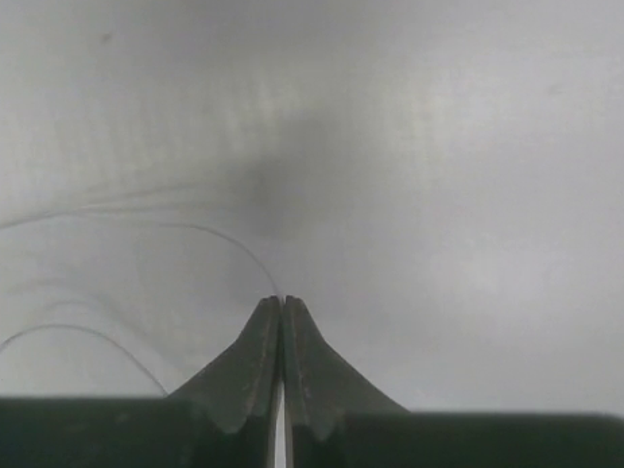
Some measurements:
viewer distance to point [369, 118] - 0.158 m
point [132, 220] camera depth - 0.168 m
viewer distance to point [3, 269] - 0.174 m
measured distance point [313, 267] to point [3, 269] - 0.107 m
